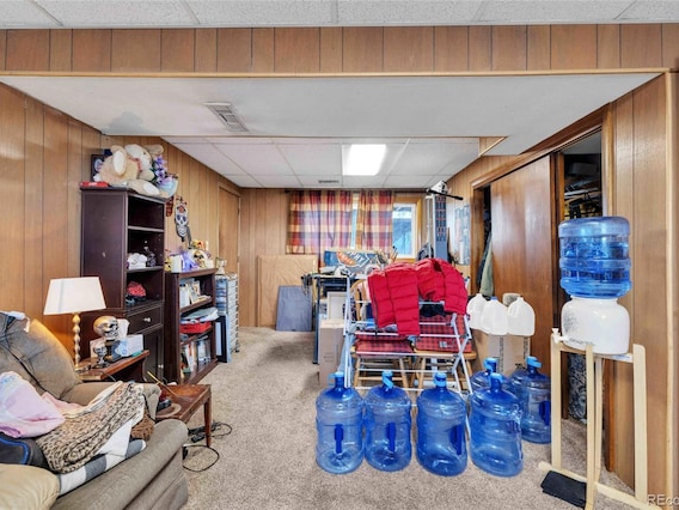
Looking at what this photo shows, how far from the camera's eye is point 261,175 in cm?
423

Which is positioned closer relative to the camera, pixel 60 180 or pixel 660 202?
pixel 660 202

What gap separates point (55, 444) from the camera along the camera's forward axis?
1.16 metres

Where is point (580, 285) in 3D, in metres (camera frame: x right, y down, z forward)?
(1.28, 0.16, 1.61)

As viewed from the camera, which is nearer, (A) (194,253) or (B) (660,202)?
(B) (660,202)

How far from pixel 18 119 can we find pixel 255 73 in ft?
4.73

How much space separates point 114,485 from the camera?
1.14 metres

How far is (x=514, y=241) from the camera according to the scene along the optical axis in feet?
9.39

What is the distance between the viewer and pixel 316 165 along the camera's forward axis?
3779 millimetres

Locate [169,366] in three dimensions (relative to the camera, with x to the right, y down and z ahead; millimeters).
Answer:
(-1554, 1017, 2802)

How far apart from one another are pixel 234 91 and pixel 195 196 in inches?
88.4

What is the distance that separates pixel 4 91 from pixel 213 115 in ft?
3.55

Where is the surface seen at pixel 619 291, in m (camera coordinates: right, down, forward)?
(1.41, 0.18, 1.53)

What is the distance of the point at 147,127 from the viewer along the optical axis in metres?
2.21

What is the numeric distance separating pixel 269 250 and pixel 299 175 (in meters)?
1.58

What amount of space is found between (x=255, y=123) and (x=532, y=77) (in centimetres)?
166

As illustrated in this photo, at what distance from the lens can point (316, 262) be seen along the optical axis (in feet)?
16.6

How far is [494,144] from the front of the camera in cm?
244

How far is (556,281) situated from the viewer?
7.88ft

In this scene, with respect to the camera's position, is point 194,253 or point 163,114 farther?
point 194,253

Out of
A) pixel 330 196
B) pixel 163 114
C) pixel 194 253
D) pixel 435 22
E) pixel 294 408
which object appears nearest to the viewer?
pixel 435 22

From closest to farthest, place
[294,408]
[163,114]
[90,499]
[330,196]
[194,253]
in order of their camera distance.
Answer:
1. [90,499]
2. [163,114]
3. [294,408]
4. [194,253]
5. [330,196]

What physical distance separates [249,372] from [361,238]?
2756 mm
